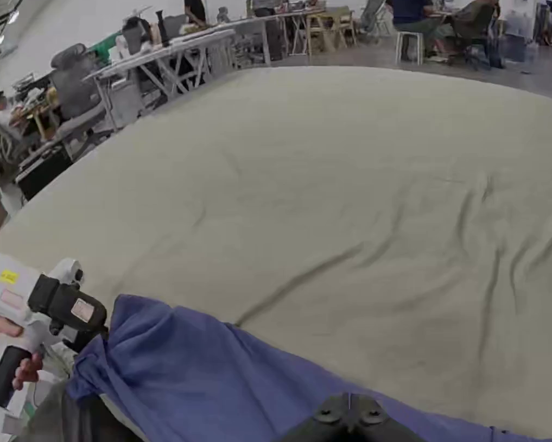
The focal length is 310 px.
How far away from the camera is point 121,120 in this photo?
281.0 centimetres

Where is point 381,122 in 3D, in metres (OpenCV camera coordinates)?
(0.254, -0.253, 0.725)

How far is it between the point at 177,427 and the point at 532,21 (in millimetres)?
7235

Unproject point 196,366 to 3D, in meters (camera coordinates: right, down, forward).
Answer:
(-0.090, 0.149, 0.298)

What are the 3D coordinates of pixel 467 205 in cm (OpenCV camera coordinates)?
(29.9, -3.2, 42.5)

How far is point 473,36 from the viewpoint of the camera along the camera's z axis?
9.480 feet

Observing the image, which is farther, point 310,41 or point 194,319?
point 310,41

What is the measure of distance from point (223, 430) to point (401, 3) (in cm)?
421.9

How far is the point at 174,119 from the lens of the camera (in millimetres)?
1096

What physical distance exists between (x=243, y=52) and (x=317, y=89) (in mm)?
4616

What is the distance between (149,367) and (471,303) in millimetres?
372

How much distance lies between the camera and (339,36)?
179.33 inches

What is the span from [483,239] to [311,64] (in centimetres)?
429.0

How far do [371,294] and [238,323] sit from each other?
6.31 inches

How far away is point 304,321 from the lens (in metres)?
0.33

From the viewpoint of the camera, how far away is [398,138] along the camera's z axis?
25.24 inches

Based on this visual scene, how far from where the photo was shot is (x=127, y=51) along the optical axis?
188.5 centimetres

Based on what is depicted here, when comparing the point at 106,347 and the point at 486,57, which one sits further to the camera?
the point at 486,57

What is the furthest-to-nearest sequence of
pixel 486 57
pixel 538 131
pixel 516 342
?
1. pixel 486 57
2. pixel 538 131
3. pixel 516 342

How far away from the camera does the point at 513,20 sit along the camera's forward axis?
3923mm

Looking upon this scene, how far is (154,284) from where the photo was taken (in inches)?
17.07

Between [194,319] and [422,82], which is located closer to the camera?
[194,319]

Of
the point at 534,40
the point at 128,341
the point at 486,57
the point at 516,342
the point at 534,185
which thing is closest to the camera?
the point at 516,342
